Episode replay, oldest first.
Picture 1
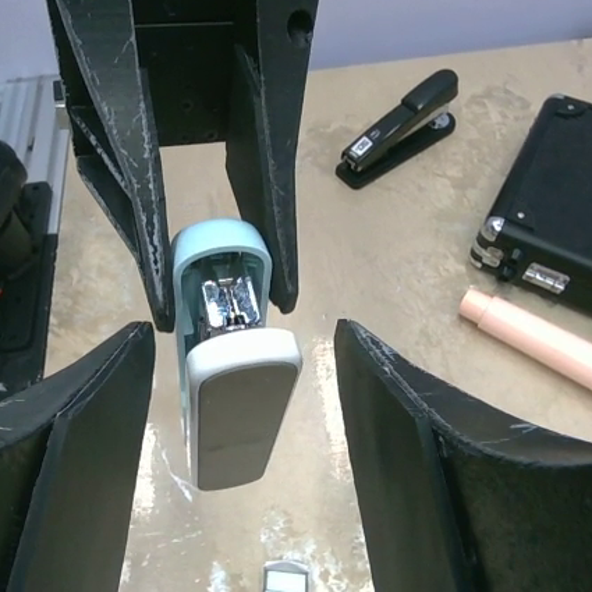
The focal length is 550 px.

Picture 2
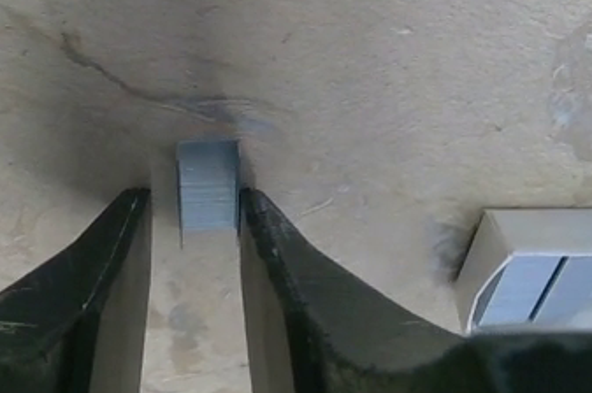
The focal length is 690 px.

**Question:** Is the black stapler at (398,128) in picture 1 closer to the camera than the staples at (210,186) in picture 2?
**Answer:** No

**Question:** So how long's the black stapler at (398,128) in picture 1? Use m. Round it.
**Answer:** 0.15

